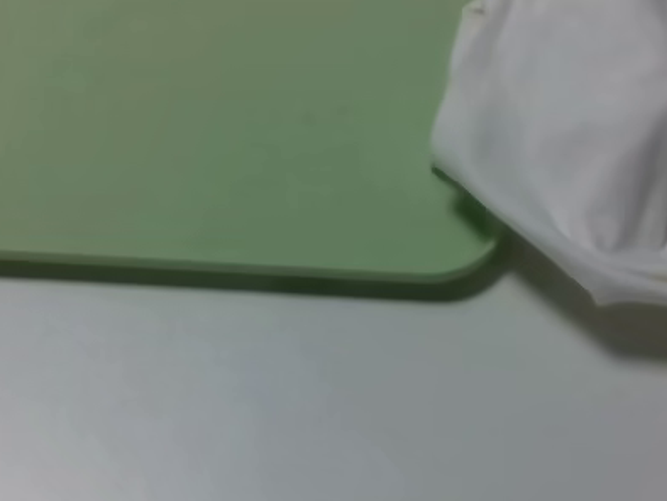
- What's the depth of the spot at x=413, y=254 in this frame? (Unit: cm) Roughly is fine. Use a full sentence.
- The spot at x=413, y=254 sits 41 cm from the camera.
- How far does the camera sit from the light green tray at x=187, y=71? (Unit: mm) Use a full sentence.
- The distance between the lens and the light green tray at x=187, y=71 is 466 mm.
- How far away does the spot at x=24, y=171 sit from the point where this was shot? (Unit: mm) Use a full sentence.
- The distance between the lens and the spot at x=24, y=171 is 434 mm.
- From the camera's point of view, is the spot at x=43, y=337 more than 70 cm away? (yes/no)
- No.
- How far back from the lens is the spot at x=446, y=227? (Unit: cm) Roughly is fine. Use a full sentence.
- The camera sees the spot at x=446, y=227 at a depth of 42 cm.
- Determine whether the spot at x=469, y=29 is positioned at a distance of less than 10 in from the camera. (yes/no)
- No.
